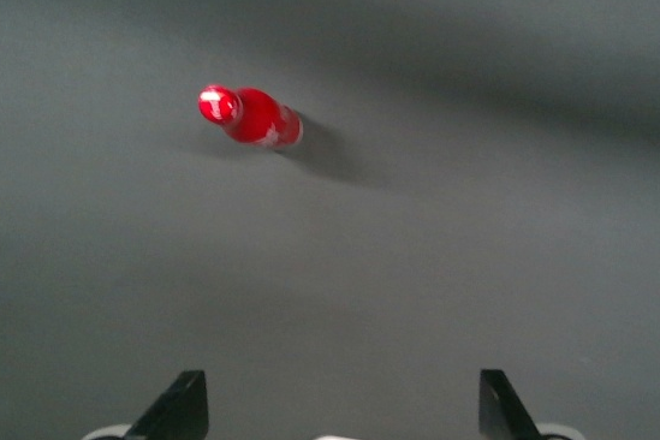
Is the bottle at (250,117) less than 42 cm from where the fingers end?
yes

